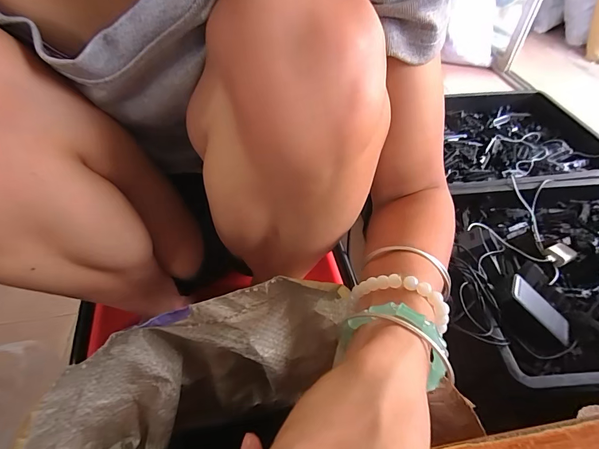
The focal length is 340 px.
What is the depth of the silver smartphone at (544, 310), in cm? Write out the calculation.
Edges: (512, 282), (569, 336)
True size across the line of sight ~ 12.7 cm
Size in pixels = sqrt((569 - 512)**2 + (336 - 282)**2) = 79 px
Depth = focal length * true size / size in pixels = 340 * 12.7 / 79 = 54.7 cm
